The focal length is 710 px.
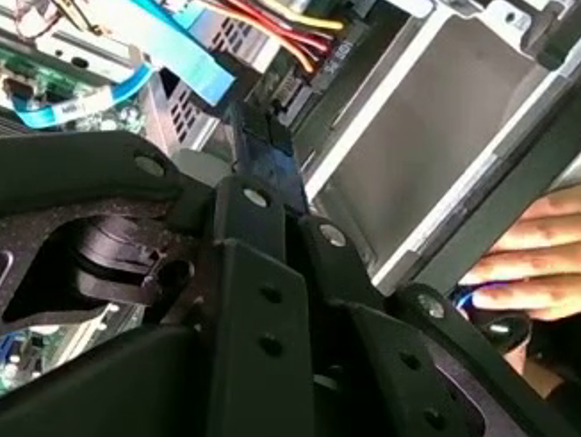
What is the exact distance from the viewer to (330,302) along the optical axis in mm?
113

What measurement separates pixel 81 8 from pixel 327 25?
4.29 inches

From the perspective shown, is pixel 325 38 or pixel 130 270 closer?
pixel 130 270

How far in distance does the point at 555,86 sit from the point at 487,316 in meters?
0.32

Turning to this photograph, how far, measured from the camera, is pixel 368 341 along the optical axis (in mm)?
98

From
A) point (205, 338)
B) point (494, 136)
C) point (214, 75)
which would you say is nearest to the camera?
point (205, 338)

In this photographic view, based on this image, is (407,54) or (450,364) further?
(407,54)

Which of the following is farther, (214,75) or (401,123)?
(401,123)

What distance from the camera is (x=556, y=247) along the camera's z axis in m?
0.49

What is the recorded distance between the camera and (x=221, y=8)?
19.7cm

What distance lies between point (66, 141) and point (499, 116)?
197mm

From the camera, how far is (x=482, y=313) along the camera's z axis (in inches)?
20.51

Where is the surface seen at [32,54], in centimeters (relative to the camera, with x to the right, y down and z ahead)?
(-12.8, -8.2, 33.7)

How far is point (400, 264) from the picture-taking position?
0.26m

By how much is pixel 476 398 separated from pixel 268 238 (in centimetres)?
4.2

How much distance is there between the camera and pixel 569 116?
234 mm

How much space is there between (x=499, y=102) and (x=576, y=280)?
0.27m

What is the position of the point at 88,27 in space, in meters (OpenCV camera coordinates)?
(-0.080, -0.075, 0.270)

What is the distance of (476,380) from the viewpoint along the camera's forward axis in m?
0.11

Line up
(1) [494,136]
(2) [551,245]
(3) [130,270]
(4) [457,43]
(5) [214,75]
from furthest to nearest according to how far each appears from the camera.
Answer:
(2) [551,245] > (4) [457,43] > (1) [494,136] > (5) [214,75] > (3) [130,270]

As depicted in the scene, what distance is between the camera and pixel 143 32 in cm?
15.0

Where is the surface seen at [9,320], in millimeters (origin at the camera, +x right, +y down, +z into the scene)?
(-41, 15, 100)

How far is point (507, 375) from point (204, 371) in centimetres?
5.9
